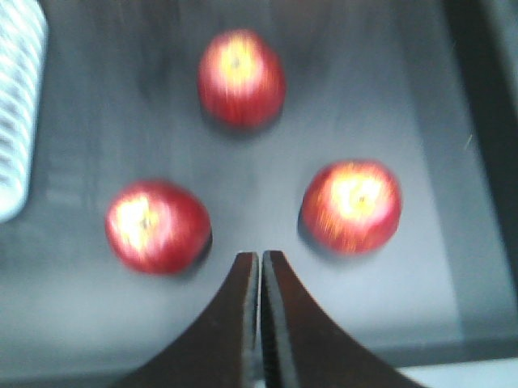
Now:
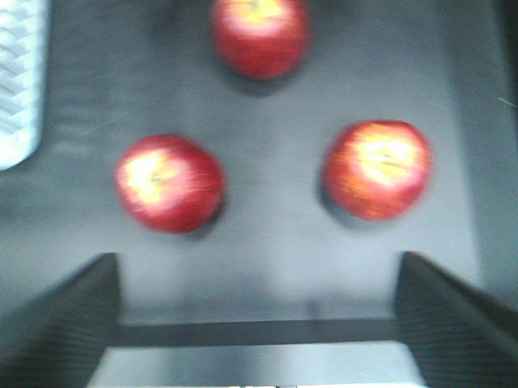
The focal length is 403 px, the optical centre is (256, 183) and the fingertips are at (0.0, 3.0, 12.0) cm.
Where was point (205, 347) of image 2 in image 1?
out of view
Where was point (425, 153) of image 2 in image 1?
[394, 189]
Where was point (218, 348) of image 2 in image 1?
out of view
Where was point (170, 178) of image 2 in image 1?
[157, 222]
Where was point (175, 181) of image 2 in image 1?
[161, 224]
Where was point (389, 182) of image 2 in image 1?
[363, 218]
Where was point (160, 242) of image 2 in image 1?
[148, 285]
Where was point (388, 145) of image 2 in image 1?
[360, 183]
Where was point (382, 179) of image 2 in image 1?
[356, 215]
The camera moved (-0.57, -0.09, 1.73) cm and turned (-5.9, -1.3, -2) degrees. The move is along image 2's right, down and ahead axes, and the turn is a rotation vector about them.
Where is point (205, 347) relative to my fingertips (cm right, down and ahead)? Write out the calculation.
Match in image 1: out of view, so can't triangulate
Estimated depth ~ 26.7 cm
Right of the camera ~ -3.4 cm
Down from the camera ~ 10.7 cm
From the fingertips = (right, down, depth) - fingertips = (-3.4, 10.7, 26.7) - (0.0, 3.0, 12.0) = (-3.4, 7.7, 14.7) cm
Between the fingers? no
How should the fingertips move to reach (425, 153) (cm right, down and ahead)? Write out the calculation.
Match in image 1: (394, 189)
Lens distortion: small
Without the rotation = (394, 189) rotated by (5.9, 1.3, 2) degrees = (405, 152)
Disparity in x = 405 - 425 = -20 px
Pixels from centre = 405 - 256 = 149 px
Depth = (focal length * move right - pixels from centre * move ahead) / disparity = (403 * (-0.57) - 149 * 1.73) / (-20) = (-229.71 - 257.77) / (-20) = -487.48 / (-20) = 24.4 cm
Right of the camera = (x - centre x) * depth / focal length = (425 - 256) * 24.4 / 403 = 10.2 cm
Down from the camera = (y - centre y) * depth / focal length = (153 - 183) * 24.4 / 403 = -1.8 cm
From the fingertips = (right, down, depth) - fingertips = (10.2, -1.8, 24.4) - (0.0, 3.0, 12.0) = (10.2, -4.8, 12.4) cm
Between the fingers? no
